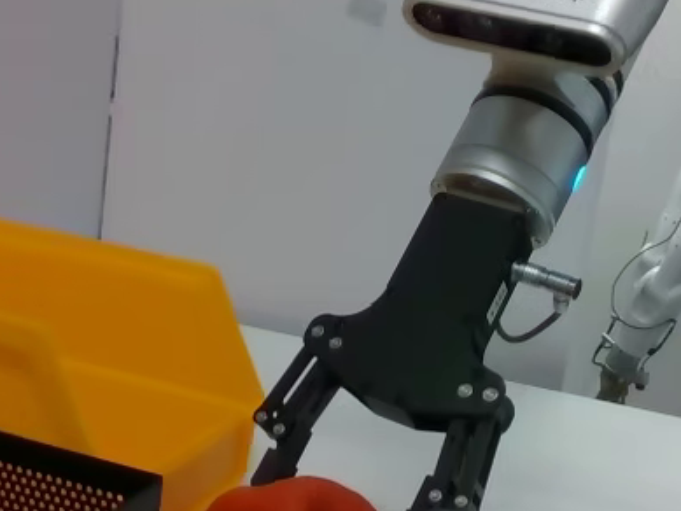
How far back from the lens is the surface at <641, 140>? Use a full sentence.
The z-distance from the camera to the surface at <641, 140> is 235.0 cm.
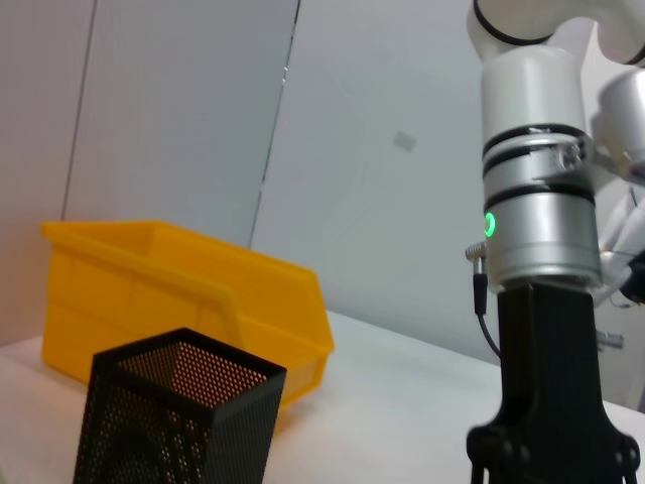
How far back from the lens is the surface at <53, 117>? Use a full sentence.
The z-distance from the camera to the surface at <53, 117> is 52.7 cm.
